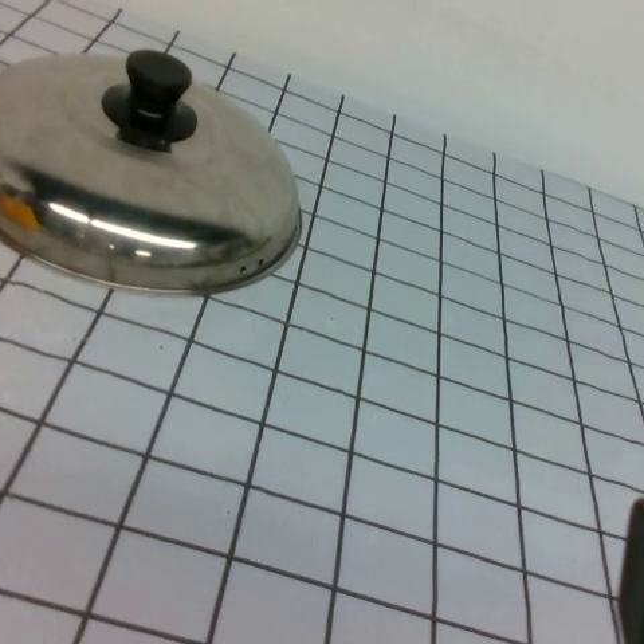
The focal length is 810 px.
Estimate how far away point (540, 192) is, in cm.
75.2
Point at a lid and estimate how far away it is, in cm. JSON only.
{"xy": [118, 173], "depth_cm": 46.7}
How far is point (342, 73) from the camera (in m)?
0.732
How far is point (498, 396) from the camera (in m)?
0.529
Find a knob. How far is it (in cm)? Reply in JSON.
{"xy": [148, 110], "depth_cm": 49.1}
